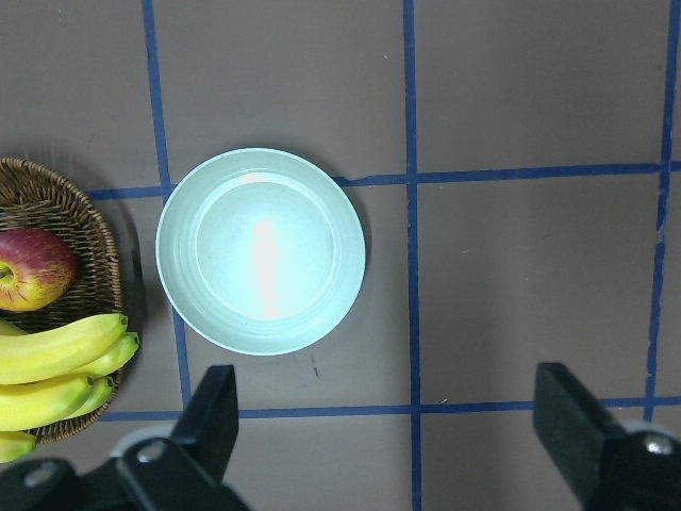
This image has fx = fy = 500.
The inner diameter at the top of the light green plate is 18.6cm.
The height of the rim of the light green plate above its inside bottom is 1.9cm.
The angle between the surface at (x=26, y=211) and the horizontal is 5 deg.
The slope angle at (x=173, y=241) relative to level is 30 deg.
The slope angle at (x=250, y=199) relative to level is 3 deg.
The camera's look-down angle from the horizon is 80 deg.
